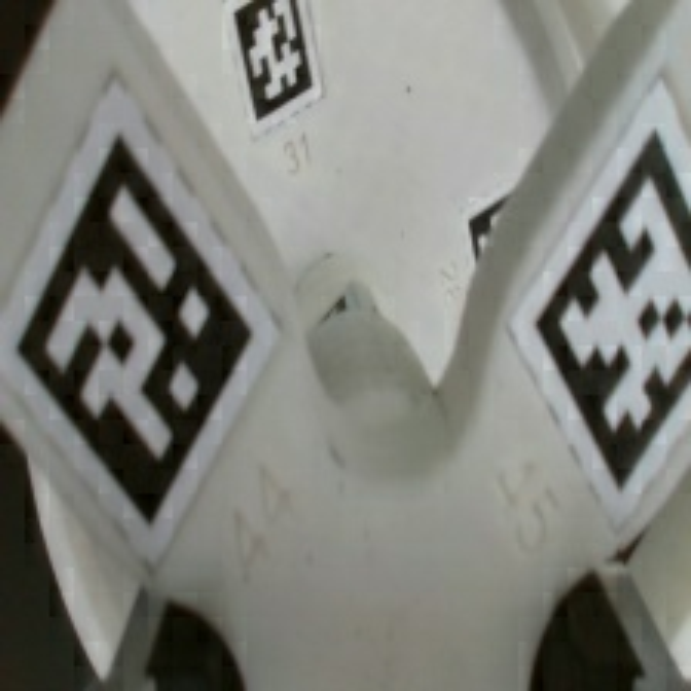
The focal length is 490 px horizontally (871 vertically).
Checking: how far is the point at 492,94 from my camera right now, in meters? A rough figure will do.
Around 0.17 m.
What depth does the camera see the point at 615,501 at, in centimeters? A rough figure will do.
6 cm or so.
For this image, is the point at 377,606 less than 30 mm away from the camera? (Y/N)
N
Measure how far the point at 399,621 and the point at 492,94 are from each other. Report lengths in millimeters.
I'd say 132 mm.
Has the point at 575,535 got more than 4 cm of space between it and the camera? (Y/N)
Y
